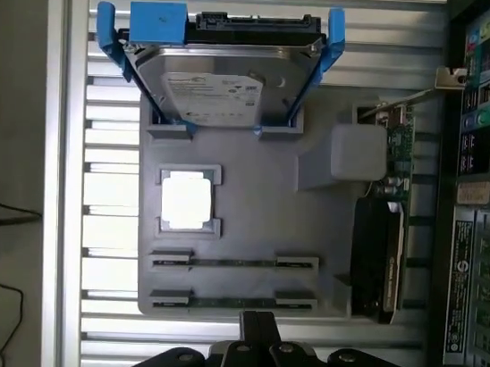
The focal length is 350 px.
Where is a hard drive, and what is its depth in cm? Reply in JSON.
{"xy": [214, 69], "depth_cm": 19.0}
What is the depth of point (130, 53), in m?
0.18
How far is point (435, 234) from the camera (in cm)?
31.3
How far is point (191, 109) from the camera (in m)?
0.26
